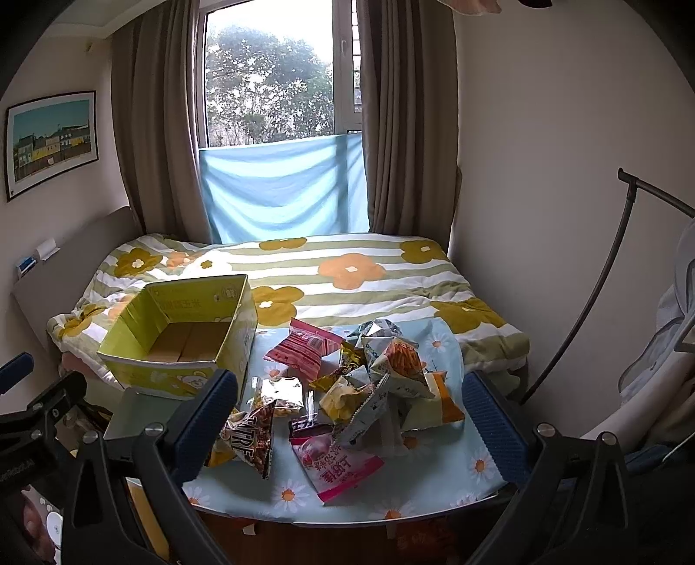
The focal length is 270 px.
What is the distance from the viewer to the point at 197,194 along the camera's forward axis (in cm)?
151.9

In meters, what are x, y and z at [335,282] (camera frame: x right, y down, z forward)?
(-0.051, -0.060, 1.172)

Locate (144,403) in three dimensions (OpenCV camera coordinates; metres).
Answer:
(-0.433, 0.228, 0.411)

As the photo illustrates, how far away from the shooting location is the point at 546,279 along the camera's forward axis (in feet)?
2.630

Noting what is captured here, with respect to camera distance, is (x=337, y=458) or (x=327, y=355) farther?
(x=327, y=355)

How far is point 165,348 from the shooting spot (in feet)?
1.726

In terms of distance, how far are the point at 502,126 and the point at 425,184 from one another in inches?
27.41

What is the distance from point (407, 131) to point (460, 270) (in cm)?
93.7

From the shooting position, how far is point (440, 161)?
1.468 meters

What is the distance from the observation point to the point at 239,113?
4.596 ft

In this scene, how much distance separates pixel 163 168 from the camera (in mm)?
1390

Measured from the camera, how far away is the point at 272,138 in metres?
1.536

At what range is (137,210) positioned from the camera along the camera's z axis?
1.411 m

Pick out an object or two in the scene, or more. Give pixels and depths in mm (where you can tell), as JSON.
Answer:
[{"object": "blue daisy cloth", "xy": [439, 487], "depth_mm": 307}, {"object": "red packet", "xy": [304, 350], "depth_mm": 472}, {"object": "empty yellow cardboard box", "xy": [183, 330], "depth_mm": 581}, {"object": "brown-and-yellow packet", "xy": [248, 439], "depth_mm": 307}, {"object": "pink packet", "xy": [337, 463], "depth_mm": 325}, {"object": "black curved stand", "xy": [606, 276]}]

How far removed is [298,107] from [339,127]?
322mm

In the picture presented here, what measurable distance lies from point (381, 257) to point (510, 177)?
30.30 inches

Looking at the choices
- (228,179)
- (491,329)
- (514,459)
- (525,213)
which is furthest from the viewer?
(228,179)
